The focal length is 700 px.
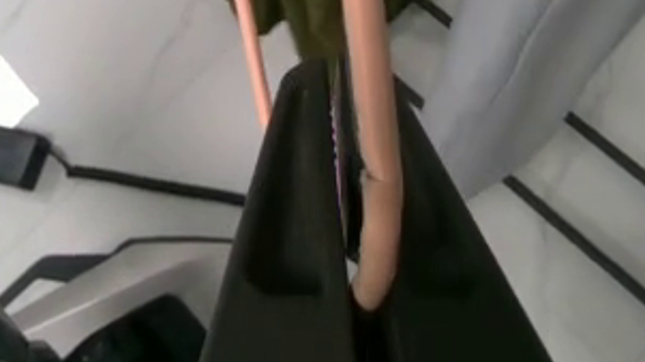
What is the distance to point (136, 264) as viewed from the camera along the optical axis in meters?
0.885

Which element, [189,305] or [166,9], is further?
[166,9]

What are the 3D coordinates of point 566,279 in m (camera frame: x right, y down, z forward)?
(0.356, 0.140, 1.066)

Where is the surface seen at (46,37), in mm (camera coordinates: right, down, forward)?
(-521, -271, 1256)

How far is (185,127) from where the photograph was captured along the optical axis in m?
1.193

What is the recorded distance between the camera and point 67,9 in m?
1.270

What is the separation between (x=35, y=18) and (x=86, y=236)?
1.466 feet

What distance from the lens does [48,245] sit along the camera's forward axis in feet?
3.785

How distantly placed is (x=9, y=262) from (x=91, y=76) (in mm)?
352

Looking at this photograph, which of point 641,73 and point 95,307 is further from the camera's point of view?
point 641,73

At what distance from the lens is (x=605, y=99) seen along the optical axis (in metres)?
1.123

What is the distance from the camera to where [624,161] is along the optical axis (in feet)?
3.570

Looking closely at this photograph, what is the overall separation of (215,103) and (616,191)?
657mm

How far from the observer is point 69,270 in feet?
2.984

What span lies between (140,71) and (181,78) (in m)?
0.079

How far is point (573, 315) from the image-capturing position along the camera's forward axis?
1.055 meters

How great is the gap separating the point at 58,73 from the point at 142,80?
162mm

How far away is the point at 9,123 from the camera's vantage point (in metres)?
1.215

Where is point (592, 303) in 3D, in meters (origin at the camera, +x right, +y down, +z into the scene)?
(0.388, 0.172, 1.055)

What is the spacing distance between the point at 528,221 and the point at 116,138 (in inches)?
27.25
